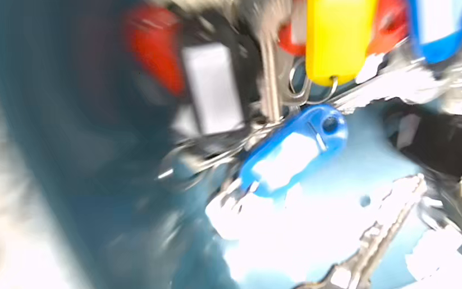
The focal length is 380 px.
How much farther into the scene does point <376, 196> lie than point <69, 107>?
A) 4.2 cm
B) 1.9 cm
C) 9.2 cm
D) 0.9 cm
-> A)
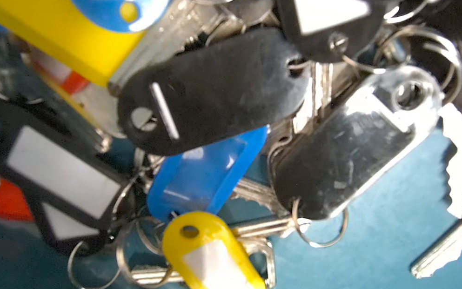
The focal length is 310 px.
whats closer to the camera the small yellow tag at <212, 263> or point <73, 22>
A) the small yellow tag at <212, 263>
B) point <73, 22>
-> B)
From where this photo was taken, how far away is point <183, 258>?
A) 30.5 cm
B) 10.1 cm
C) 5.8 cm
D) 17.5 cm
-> B)
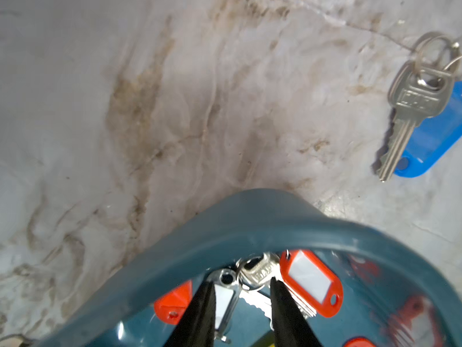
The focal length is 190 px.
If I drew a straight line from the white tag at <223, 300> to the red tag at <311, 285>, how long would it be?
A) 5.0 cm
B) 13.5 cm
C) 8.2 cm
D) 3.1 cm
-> A)
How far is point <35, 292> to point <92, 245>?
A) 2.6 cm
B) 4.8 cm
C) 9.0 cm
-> B)
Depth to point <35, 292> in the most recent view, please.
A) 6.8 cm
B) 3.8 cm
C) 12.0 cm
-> C)
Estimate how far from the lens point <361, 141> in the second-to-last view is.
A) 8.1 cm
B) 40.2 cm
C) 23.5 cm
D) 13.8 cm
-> A)
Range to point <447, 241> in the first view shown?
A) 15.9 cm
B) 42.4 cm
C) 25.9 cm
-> A)
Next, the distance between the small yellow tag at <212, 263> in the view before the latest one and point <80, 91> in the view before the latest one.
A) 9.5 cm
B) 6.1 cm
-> B)
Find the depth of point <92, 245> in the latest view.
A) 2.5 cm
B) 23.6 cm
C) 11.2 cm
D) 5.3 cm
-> C)
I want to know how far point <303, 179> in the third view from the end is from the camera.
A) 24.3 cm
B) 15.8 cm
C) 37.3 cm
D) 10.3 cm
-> B)
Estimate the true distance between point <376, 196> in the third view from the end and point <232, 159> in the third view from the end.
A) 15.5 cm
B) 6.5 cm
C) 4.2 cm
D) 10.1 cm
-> B)
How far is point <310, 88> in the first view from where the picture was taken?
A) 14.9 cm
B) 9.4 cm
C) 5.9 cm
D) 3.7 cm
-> A)
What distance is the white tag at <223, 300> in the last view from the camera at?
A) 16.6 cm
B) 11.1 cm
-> B)
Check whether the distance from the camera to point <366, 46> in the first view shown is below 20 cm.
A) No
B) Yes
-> B)
